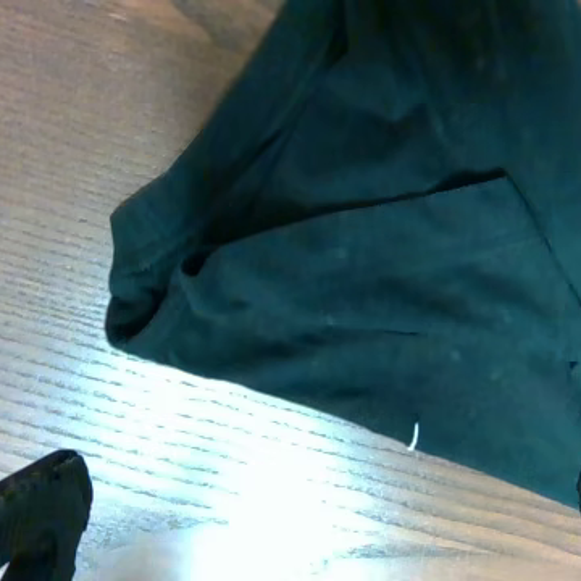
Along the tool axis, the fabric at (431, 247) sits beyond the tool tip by 4.9 inches.
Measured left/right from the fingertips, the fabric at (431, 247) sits 1.5 inches to the right.
